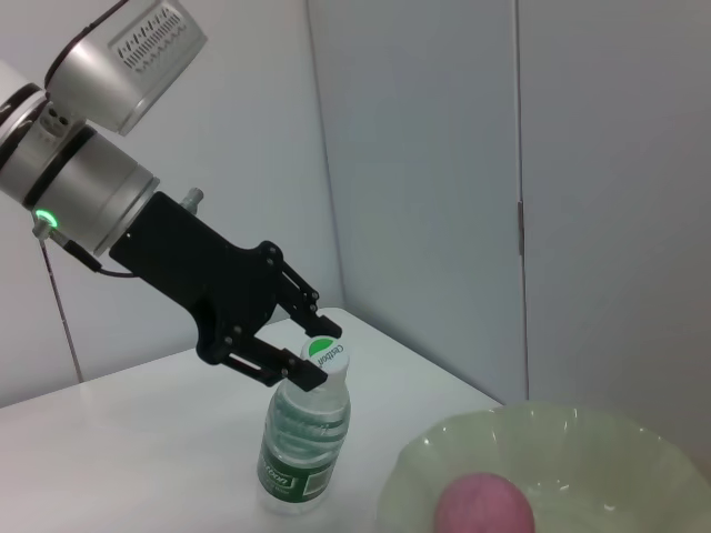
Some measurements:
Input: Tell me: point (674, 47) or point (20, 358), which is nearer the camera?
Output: point (674, 47)
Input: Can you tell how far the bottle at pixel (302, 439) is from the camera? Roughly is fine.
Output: about 47 cm
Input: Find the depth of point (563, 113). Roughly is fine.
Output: about 49 cm
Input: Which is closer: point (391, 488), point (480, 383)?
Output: point (391, 488)
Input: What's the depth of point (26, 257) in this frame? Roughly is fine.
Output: about 74 cm
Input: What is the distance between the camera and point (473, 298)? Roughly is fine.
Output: about 65 cm
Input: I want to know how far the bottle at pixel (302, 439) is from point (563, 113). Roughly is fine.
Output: about 30 cm
